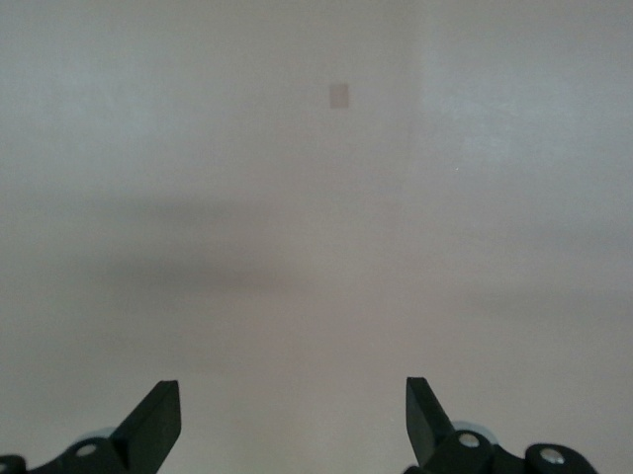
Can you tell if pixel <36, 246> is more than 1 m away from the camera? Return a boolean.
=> False
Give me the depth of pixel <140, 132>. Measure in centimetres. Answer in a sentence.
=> The camera sees pixel <140, 132> at a depth of 49.0 cm.
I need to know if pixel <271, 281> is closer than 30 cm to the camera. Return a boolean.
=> False
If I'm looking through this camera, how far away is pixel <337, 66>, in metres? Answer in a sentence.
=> Relative to the camera, pixel <337, 66> sits at a depth of 0.463 m.
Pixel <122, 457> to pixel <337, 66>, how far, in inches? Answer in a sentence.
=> Measured in 3D, the distance from pixel <122, 457> to pixel <337, 66> is 17.9 in.
